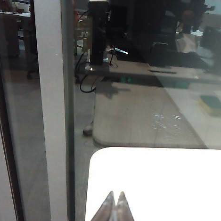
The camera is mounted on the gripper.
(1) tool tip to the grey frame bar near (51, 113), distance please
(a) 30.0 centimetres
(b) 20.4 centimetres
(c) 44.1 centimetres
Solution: (a) 30.0 centimetres
